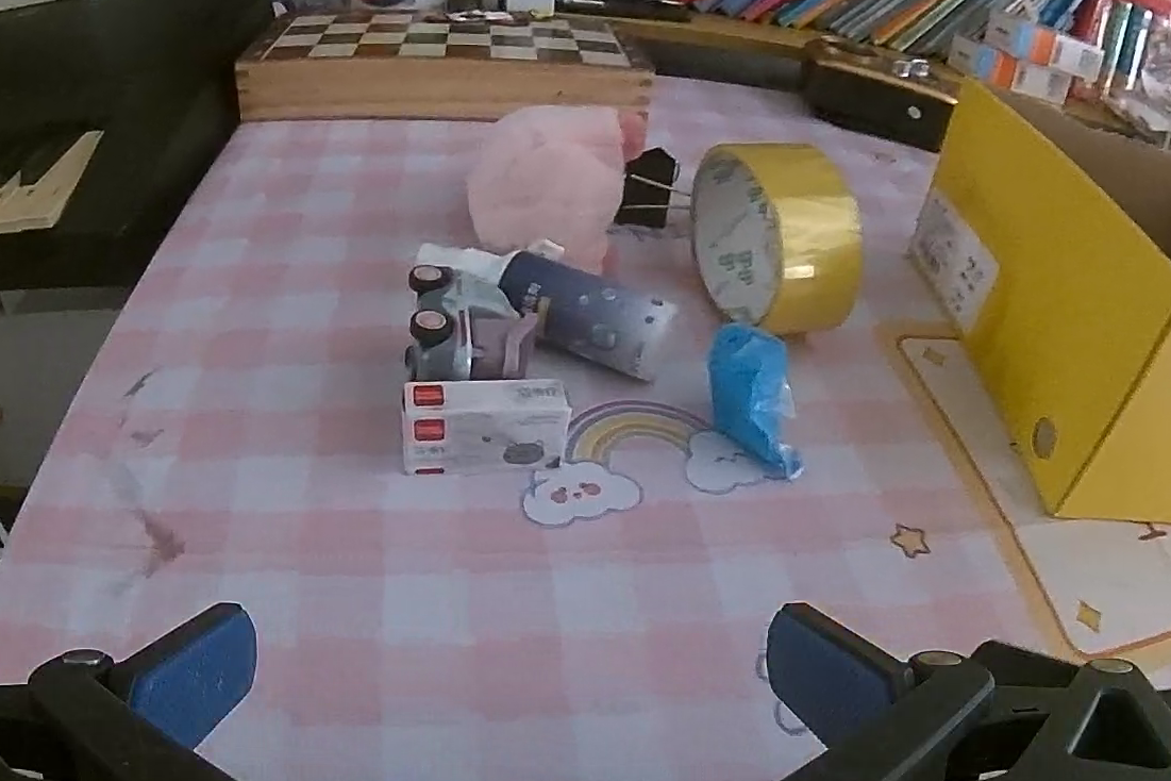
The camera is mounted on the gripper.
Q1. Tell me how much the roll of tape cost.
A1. The photo can't tell its price.

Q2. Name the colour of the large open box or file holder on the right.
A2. Yellow.

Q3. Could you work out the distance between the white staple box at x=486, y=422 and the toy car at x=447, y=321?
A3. 3.8 cm.

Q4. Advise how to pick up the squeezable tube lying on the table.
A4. Grip it gently around the middle, without squeezing hard.

